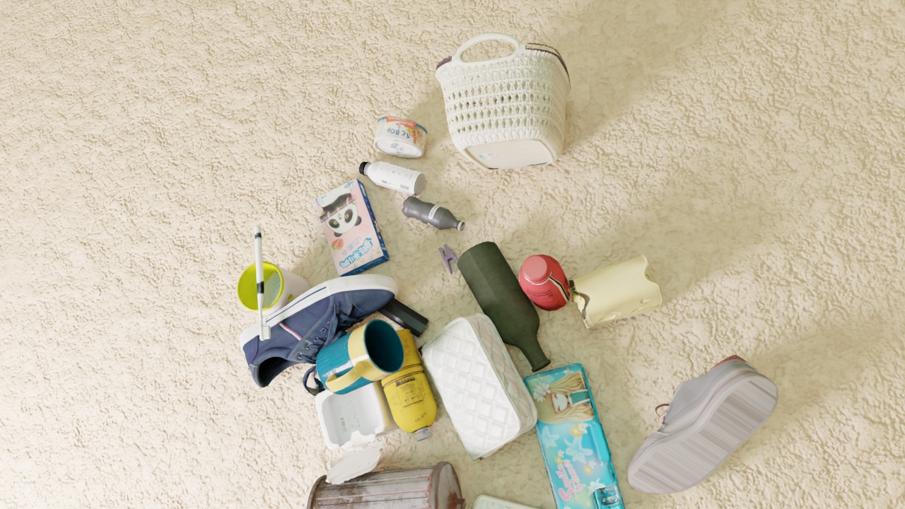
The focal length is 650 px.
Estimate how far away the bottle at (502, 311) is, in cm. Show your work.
Endpoints: (471, 247), (544, 368)
True span ≈ 21.4 cm
Span in pixels = √((544 - 471)² + (368 - 247)²) = 141 px
Depth = focal length · true span / span in pixels = 650 · 21.4 / 141 = 98.7 cm
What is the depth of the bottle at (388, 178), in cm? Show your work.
Endpoints: (358, 167), (424, 186)
True span ≈ 11.6 cm
Span in pixels = √((424 - 358)² + (186 - 167)²) = 69 px
Depth = focal length · true span / span in pixels = 650 · 11.6 / 69 = 109.3 cm
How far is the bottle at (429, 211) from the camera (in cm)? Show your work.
Endpoints: (402, 203), (464, 227)
True span ≈ 10.9 cm
Span in pixels = √((464 - 402)² + (227 - 203)²) = 66 px
Depth = focal length · true span / span in pixels = 650 · 10.9 / 66 = 107.3 cm
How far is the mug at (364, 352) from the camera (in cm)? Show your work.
Endpoints: (320, 381), (399, 337)
True span ≈ 13.1 cm
Span in pixels = √((399 - 320)² + (381 - 337)²) = 90 px
Depth = focal length · true span / span in pixels = 650 · 13.1 / 90 = 94.6 cm
